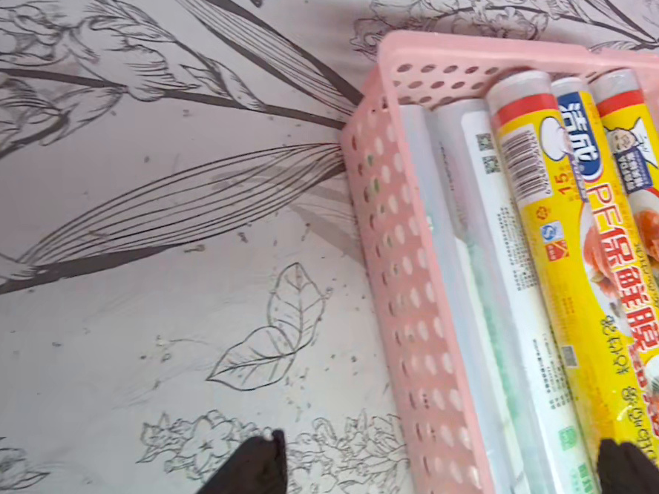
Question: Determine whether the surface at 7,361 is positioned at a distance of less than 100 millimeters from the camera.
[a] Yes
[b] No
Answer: [b] No

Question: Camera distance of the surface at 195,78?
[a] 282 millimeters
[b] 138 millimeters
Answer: [a] 282 millimeters

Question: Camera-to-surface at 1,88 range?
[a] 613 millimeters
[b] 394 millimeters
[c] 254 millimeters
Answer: [c] 254 millimeters

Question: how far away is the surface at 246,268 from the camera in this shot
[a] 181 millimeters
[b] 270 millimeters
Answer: [b] 270 millimeters

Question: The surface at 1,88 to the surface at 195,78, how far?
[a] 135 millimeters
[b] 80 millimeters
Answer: [b] 80 millimeters

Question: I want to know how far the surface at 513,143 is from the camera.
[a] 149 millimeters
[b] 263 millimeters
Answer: [b] 263 millimeters

